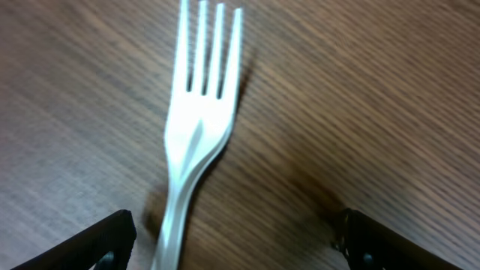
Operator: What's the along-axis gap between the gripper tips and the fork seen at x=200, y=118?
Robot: Roughly 0.02 meters
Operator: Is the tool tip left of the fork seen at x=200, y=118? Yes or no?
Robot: No
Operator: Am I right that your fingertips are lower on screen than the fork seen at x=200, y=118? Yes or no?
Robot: Yes
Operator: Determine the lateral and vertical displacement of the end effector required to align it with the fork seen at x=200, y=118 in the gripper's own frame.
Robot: Left 0.02 meters / up 0.03 meters
